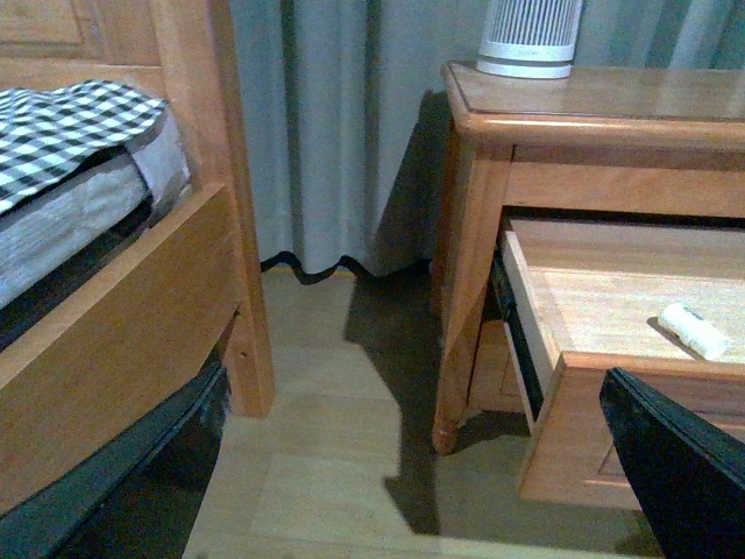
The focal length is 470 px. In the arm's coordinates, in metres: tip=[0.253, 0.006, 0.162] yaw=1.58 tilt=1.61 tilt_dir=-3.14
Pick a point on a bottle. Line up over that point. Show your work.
Bottle: pixel (695, 328)
Spot straight below the gripper: below the picture
Gap right in the picture ≈ 0.219 m
Gap up in the picture ≈ 0.184 m
Picture right, in the arm's axes = (cos(yaw), sin(yaw)) = (cos(1.58), sin(1.58)) = (-0.009, 1.000)
Picture up, in the arm's axes = (-sin(yaw), cos(yaw)) = (-1.000, -0.009)
Move = gap right * picture right + gap up * picture up = 0.219 * (-0.009, 1.000) + 0.184 * (-1.000, -0.009) = (-0.186, 0.217) m
Target = tip + move = (0.253, 0.006) + (-0.186, 0.217) = (0.067, 0.223) m
Length of the move = sqrt((-0.186)^2 + 0.217^2) = 0.286 m
Already lined up (within 0.02 m)? 0.286 >= 0.02, so no
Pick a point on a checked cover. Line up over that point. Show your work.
Checked cover: pixel (65, 129)
Spot straight below the gripper: below the picture
Gap right in the picture ≈ -0.252 m
Gap up in the picture ≈ 0.306 m
Picture right, in the arm's axes = (cos(yaw), sin(yaw)) = (cos(1.58), sin(1.58)) = (-0.009, 1.000)
Picture up, in the arm's axes = (-sin(yaw), cos(yaw)) = (-1.000, -0.009)
Move = gap right * picture right + gap up * picture up = -0.252 * (-0.009, 1.000) + 0.306 * (-1.000, -0.009) = (-0.304, -0.255) m
Target = tip + move = (0.253, 0.006) + (-0.304, -0.255) = (-0.051, -0.249) m
Length of the move = sqrt((-0.304)^2 + (-0.255)^2) = 0.397 m
Already lined up (within 0.02 m)? 0.397 >= 0.02, so no
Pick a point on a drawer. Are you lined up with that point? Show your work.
Drawer: pixel (582, 395)
Spot straight below the gripper: below the picture
Gap right in the picture ≈ 0.114 m
Gap up in the picture ≈ 0.120 m
Picture right, in the arm's axes = (cos(yaw), sin(yaw)) = (cos(1.58), sin(1.58)) = (-0.009, 1.000)
Picture up, in the arm's axes = (-sin(yaw), cos(yaw)) = (-1.000, -0.009)
Move = gap right * picture right + gap up * picture up = 0.114 * (-0.009, 1.000) + 0.120 * (-1.000, -0.009) = (-0.121, 0.113) m
Target = tip + move = (0.253, 0.006) + (-0.121, 0.113) = (0.132, 0.119) m
Length of the move = sqrt((-0.121)^2 + 0.113^2) = 0.166 m
Lined up (within 0.02 m)? 0.166 >= 0.02, so no
